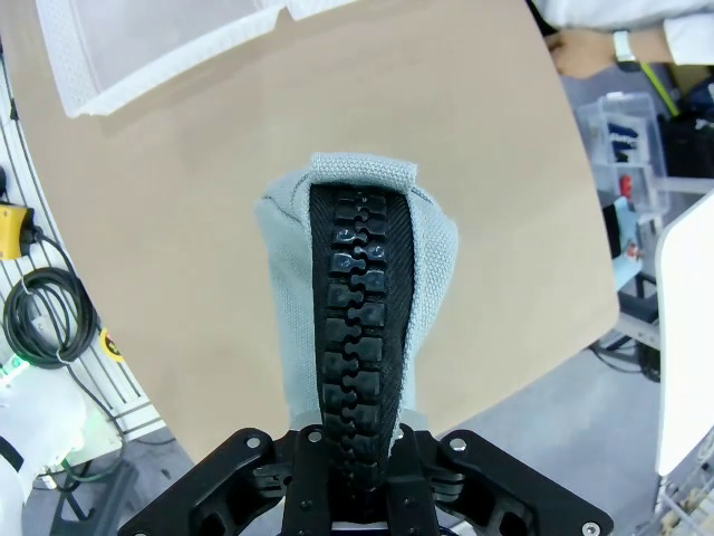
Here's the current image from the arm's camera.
Prompt: Say which is nearer to the lens: point 298,135 or point 707,239.
Response: Point 298,135 is closer to the camera.

Prompt: Is point 166,478 nearer the camera than point 614,209, or is it the reverse?
Response: I'd say point 614,209.

Prompt: Can you tell if point 616,262 is closer to the camera than point 150,452? (yes/no)
Response: yes

Prompt: Could you tell me how far apart point 543,360 and point 166,478 really are?
Response: Just about 1.464 m.

Prompt: What's the camera depth reading for point 543,360?
Response: About 0.489 m.

